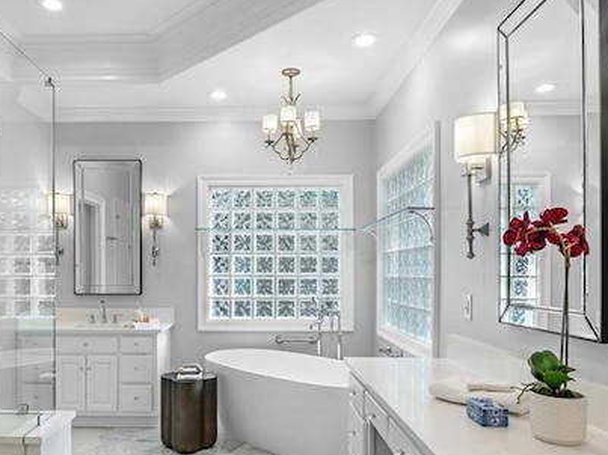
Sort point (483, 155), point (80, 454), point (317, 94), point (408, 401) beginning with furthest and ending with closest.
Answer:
1. point (317, 94)
2. point (80, 454)
3. point (483, 155)
4. point (408, 401)

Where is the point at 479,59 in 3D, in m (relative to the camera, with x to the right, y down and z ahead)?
(0.76, -0.73, 2.60)

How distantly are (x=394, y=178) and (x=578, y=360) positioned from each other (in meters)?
2.70

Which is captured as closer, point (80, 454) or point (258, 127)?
point (80, 454)

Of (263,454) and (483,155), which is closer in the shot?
(483,155)

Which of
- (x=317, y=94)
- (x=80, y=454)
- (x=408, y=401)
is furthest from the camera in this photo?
(x=317, y=94)

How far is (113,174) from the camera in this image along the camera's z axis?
4.86 m

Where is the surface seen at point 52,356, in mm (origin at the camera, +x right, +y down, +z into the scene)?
(-1237, 634, 2650)

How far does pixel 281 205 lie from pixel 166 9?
2060 mm

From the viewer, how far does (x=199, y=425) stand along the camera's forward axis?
12.4 ft

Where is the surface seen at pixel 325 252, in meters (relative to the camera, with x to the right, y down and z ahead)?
(0.18, 0.22, 5.06)

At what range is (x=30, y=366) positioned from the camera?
8.10ft

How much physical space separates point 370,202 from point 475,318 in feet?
8.03

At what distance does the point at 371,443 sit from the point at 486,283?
0.84 m

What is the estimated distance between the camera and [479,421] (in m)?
1.70

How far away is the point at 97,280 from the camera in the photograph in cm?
480

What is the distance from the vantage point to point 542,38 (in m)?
2.04

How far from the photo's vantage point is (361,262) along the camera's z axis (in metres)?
4.97

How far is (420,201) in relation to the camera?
3746 mm

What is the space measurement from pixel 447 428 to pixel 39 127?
2.23 m

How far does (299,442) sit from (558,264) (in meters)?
2.18

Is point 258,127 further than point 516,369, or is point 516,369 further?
point 258,127

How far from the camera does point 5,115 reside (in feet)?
7.87
